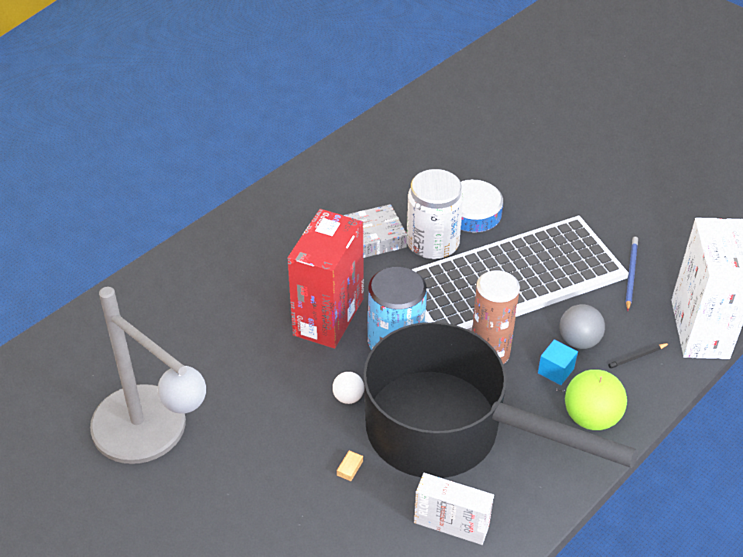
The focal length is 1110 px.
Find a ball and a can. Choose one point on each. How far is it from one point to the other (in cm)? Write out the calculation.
Ball: at (582, 326), depth ≈ 143.1 cm
Can: at (395, 302), depth ≈ 138.0 cm
Difference in the image plane ≈ 24.5 cm
Depth difference = 143.1 − 138.0 = 5.1 cm
Total distance = √(difference in the image plane² + depth difference²) = √(24.5² + 5.1²) = 25.0 cm
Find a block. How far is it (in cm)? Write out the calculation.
Position in the image: (557, 362)
Opposite edges: (548, 378), (566, 346)
Size in the image = √((566 − 548)² + (378 − 346)²) = 37 px
Real size ≈ 4.8 cm
Depth = focal length × real size ÷ size in the image = 1110 × 4.8 ÷ 37 = 144.0 cm
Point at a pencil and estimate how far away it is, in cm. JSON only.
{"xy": [631, 272], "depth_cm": 156.2}
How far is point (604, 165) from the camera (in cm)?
173.5
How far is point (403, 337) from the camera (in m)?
1.381
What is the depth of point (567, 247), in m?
1.582
